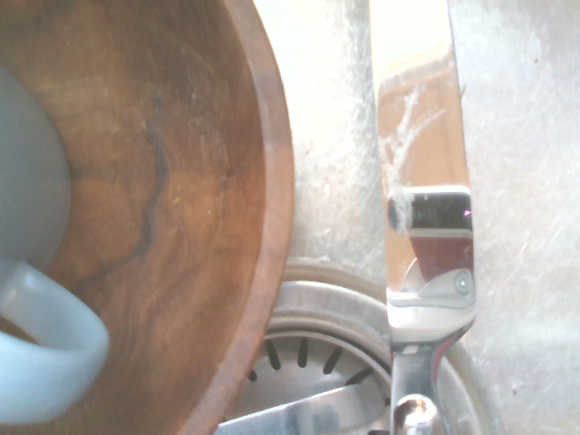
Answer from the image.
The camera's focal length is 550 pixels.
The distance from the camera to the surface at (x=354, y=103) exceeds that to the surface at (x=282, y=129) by 0.05 meters.
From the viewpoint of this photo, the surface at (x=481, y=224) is 0.16 meters away.
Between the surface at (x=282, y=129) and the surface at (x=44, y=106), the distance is 0.08 meters.
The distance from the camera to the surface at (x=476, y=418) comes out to 0.16 meters.
